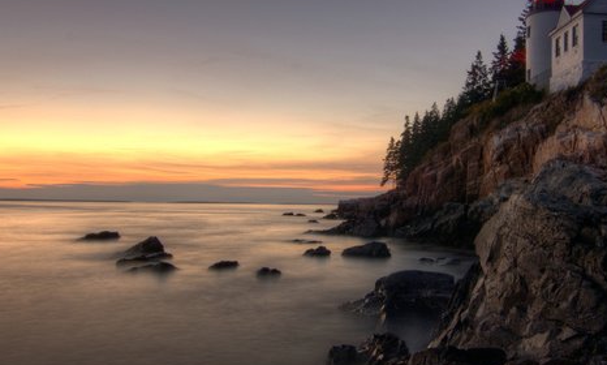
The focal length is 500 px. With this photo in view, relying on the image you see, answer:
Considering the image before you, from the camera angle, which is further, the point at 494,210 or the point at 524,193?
the point at 494,210

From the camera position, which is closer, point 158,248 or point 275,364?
point 275,364

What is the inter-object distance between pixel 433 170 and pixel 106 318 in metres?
31.5

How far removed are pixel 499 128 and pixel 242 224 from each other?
42.8m

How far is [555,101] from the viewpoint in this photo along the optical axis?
1299 inches

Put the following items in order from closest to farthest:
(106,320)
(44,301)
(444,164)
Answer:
(106,320) < (44,301) < (444,164)

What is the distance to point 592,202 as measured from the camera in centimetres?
1301

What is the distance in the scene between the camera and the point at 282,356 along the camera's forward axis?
42.2ft

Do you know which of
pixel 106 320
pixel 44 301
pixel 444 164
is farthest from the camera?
pixel 444 164

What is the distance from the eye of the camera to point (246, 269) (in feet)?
91.0

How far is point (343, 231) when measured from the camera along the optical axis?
152 ft

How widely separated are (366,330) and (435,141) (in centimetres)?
5310

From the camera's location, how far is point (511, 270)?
9.40m

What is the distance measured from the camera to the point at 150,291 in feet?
70.8

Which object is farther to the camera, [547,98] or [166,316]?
[547,98]

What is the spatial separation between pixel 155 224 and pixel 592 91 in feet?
191

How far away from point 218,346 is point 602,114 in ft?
81.6

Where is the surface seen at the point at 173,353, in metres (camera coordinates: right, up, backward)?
(-3.19, -4.33, -13.39)

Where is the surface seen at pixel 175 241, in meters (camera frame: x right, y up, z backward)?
(-11.07, -5.25, -46.74)

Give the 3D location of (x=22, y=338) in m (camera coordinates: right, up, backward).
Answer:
(-7.59, -4.28, -15.18)

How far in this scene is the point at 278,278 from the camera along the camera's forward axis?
24.0 m

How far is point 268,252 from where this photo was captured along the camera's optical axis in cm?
3621

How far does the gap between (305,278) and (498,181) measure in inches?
711
